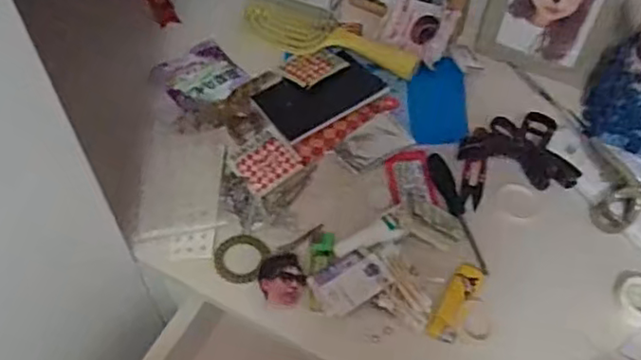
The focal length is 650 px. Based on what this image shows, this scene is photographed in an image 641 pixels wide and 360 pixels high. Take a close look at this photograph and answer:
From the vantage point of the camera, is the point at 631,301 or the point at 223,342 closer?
the point at 631,301

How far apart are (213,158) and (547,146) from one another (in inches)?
13.60

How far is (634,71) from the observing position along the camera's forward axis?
0.640m

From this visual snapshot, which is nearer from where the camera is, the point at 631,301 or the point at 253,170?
the point at 631,301

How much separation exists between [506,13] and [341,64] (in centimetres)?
19.4

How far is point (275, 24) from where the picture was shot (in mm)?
790

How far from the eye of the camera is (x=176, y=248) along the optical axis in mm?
622

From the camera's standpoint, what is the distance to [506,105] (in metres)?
0.752

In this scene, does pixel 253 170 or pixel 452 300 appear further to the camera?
pixel 253 170

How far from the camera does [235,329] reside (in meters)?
0.697

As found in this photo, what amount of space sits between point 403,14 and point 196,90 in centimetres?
25.7

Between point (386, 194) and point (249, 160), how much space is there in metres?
0.144

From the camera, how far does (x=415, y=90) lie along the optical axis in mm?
731

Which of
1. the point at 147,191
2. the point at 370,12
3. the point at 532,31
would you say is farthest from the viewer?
the point at 370,12

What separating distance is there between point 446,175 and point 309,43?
23.2cm

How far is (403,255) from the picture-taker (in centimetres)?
62.2

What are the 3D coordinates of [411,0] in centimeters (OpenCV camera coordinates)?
(10.6, -21.0, 76.4)

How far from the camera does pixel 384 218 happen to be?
0.625 meters

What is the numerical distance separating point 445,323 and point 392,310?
48 millimetres

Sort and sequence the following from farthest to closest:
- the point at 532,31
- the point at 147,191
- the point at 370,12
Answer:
the point at 370,12, the point at 532,31, the point at 147,191

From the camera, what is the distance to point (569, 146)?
2.236 ft

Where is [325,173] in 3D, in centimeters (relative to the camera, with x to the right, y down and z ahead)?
(0.5, -0.6, 67.1)

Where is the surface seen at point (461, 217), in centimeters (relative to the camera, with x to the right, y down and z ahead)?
(13.9, 3.7, 64.4)
